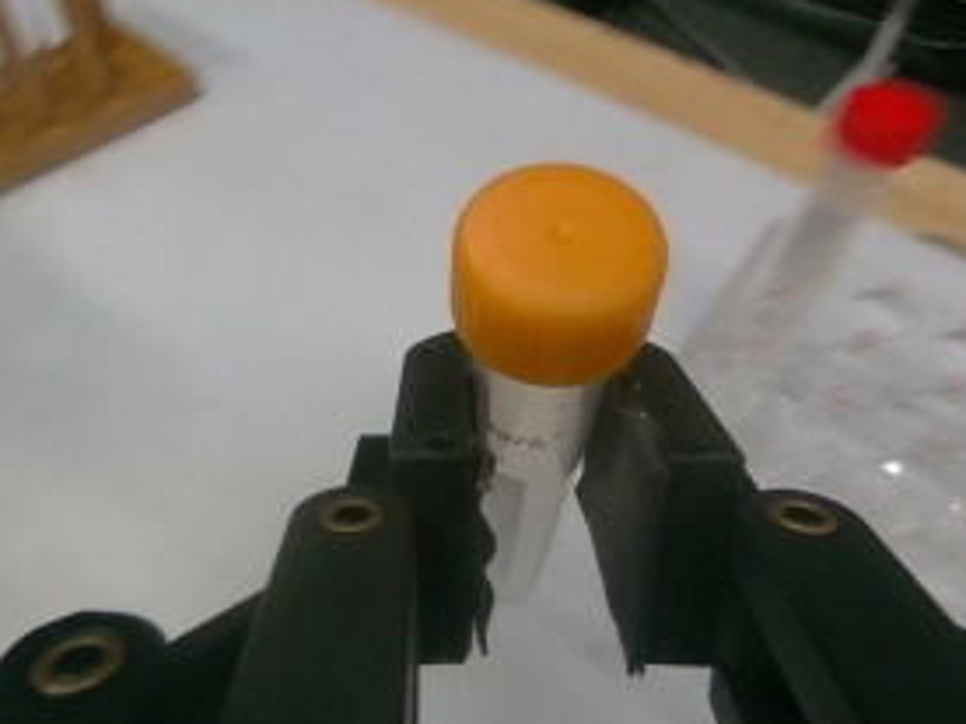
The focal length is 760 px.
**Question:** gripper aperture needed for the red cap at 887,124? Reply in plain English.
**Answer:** The span of the red cap at 887,124 from edge to edge is 2.0 cm.

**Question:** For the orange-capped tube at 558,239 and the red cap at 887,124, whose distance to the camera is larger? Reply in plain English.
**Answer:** When the orange-capped tube at 558,239 and the red cap at 887,124 are compared by camera distance, the farther is the red cap.

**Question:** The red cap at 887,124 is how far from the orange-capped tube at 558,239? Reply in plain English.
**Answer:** Going straight from the orange-capped tube at 558,239 to the red cap at 887,124 covers 15.0 cm.

